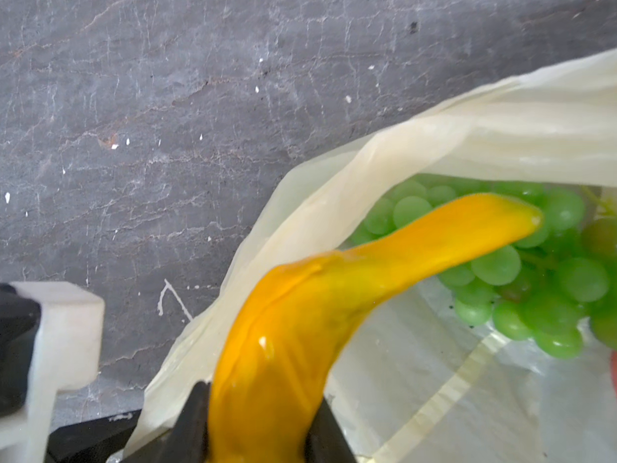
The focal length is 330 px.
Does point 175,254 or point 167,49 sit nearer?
point 175,254

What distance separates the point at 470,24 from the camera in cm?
23.7

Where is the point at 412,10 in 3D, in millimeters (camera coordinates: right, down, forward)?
(73, -150, 245)

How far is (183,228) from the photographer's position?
0.250 m

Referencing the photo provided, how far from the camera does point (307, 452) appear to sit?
0.076 metres

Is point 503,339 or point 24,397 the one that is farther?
point 503,339

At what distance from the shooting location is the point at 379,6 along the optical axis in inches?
9.82

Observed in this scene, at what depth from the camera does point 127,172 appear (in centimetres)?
26.6

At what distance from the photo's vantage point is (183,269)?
0.804ft

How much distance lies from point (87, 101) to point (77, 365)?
279mm

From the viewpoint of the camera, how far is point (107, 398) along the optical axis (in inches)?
9.46

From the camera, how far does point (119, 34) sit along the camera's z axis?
11.43 inches

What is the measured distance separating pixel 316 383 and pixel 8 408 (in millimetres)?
89

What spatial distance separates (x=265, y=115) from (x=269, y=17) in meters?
0.083

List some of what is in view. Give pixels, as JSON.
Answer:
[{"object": "yellow banana", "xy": [324, 303]}, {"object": "bag", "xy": [577, 117]}]

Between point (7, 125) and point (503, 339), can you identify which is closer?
point (503, 339)

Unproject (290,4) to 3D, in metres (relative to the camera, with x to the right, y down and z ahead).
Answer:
(-0.016, -0.174, 0.262)

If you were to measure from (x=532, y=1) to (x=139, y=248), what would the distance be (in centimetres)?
32.1
